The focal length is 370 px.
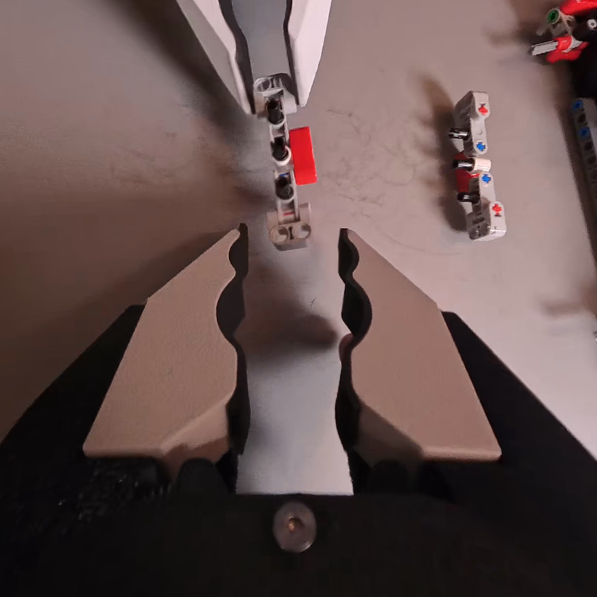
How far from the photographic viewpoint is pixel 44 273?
14.4 cm

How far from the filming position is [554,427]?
2.72 inches

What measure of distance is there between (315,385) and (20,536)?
0.379ft

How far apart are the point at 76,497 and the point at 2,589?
12 millimetres

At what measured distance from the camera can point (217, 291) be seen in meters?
0.099

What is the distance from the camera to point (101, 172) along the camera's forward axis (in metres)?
0.151

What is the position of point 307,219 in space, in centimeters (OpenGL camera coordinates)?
(0.3, 3.0, -13.5)

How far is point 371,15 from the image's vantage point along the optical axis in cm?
18.3

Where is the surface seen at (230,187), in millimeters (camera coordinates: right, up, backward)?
(-30, 51, -161)

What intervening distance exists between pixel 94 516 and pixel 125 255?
113 mm

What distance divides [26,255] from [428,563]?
0.162 metres

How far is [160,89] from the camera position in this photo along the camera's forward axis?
0.158 metres

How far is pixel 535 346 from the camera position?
18.4cm

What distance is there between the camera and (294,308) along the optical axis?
6.38 inches

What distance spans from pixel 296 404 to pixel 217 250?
7.7 cm

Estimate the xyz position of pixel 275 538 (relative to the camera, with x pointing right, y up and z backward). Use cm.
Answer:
(-0.3, -3.1, -5.2)

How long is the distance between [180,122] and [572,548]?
0.179 meters

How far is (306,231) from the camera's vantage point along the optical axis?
0.443 feet
